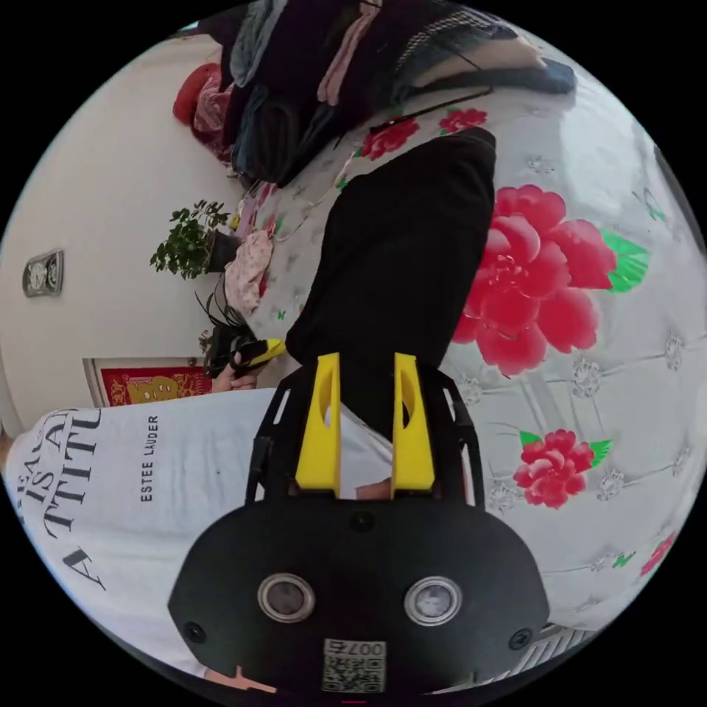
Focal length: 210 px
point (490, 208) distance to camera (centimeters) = 15.9
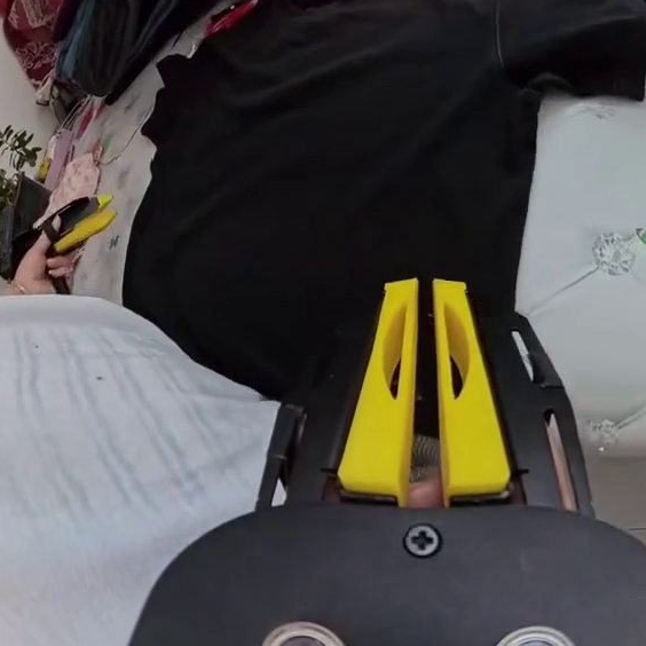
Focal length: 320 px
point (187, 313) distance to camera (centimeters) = 39.5
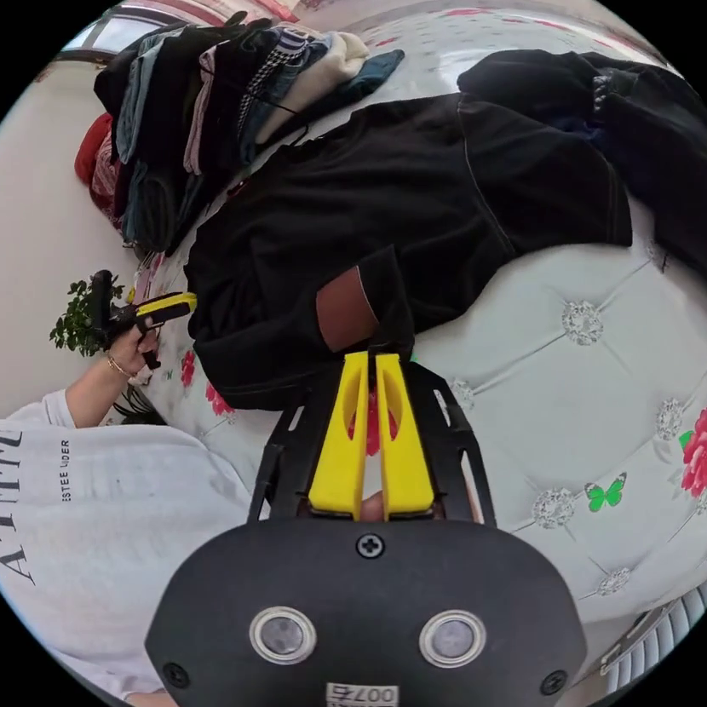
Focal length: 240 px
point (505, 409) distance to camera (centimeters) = 15.0
